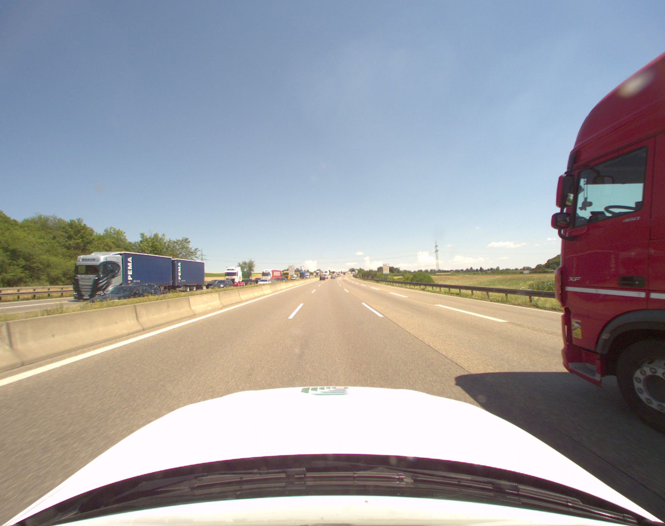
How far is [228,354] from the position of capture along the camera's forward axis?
5.78 meters

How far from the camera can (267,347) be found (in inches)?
251

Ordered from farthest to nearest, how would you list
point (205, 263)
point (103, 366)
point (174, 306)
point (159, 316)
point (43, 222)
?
point (43, 222), point (205, 263), point (174, 306), point (159, 316), point (103, 366)

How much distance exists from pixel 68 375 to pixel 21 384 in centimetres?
54

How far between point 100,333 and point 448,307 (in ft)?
44.8

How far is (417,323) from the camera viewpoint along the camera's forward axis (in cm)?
972

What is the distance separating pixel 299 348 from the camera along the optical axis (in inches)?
249

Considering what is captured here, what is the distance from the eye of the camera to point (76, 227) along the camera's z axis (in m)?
49.7

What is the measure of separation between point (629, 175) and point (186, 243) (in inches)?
3140

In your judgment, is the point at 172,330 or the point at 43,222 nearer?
the point at 172,330

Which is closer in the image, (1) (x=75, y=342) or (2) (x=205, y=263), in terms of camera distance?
(1) (x=75, y=342)

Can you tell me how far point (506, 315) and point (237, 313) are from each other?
11.0 meters

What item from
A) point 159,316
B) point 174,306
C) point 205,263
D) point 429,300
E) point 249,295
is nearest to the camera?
point 159,316

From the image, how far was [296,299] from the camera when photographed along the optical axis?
20.4m

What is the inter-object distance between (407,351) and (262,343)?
10.7ft

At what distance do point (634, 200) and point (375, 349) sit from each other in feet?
14.9

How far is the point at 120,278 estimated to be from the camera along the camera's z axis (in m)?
24.4

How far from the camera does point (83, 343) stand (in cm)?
639

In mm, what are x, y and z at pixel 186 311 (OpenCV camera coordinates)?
(-5898, 1926, 11508)

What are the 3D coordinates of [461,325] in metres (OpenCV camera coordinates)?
(3.96, 1.91, 9.12)

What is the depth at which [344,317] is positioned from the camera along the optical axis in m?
11.0

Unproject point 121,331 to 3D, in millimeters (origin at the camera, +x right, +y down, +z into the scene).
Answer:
(-5719, 1835, 7682)
